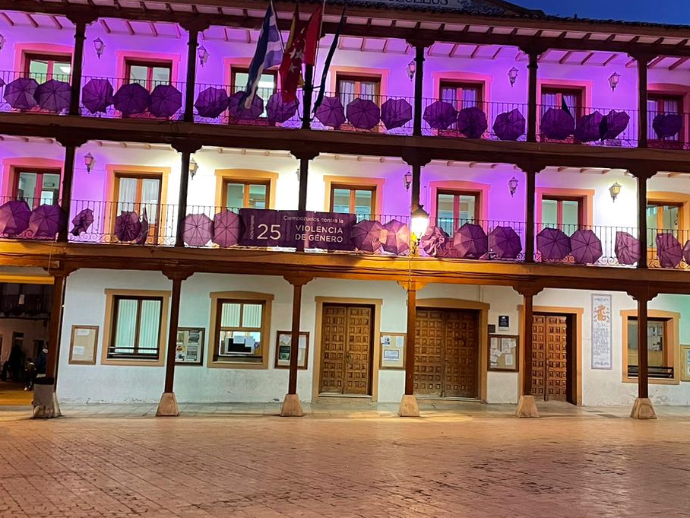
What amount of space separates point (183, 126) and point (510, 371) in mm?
10392

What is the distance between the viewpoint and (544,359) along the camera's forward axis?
2335 centimetres

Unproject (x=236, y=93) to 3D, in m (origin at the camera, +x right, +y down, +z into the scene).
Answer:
(-2.62, -4.00, 21.16)

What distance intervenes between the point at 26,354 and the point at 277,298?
1408 centimetres

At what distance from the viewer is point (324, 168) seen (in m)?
22.2

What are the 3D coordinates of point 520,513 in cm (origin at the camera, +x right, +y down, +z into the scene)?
(183, 263, 920)

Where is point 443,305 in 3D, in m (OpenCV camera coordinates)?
(2.57, 1.20, 22.89)

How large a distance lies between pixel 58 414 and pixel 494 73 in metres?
13.4

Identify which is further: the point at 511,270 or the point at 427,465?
the point at 511,270

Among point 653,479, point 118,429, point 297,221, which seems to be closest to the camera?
point 653,479

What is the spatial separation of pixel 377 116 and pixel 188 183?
496 cm

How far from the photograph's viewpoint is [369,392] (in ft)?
74.6

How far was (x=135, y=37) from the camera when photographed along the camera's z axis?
874 inches

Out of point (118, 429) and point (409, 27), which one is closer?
point (118, 429)

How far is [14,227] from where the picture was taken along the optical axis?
2014cm

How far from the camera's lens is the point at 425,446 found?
583 inches

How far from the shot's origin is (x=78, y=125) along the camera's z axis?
807 inches

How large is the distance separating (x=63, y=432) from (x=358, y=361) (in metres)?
8.50

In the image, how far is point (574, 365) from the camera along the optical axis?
23.2 meters

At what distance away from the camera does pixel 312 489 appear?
34.3 ft

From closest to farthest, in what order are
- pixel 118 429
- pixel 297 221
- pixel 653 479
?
pixel 653 479 < pixel 118 429 < pixel 297 221

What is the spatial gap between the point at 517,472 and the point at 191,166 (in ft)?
42.0

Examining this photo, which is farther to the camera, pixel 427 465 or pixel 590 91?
pixel 590 91
